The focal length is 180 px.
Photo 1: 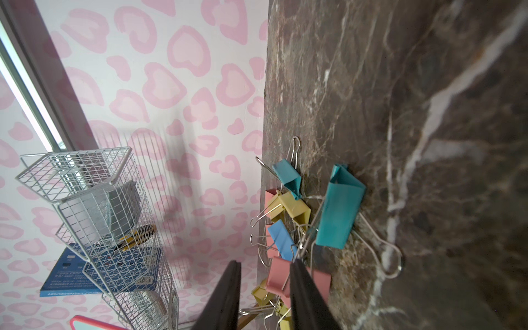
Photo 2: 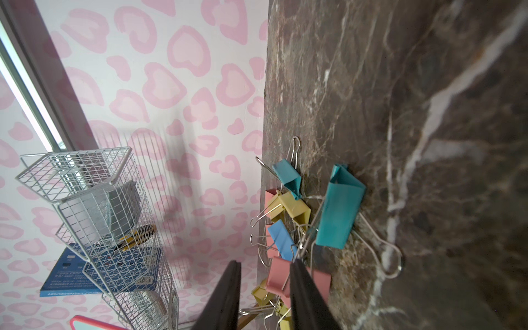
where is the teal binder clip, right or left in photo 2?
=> right
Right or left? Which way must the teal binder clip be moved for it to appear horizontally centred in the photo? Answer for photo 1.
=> left
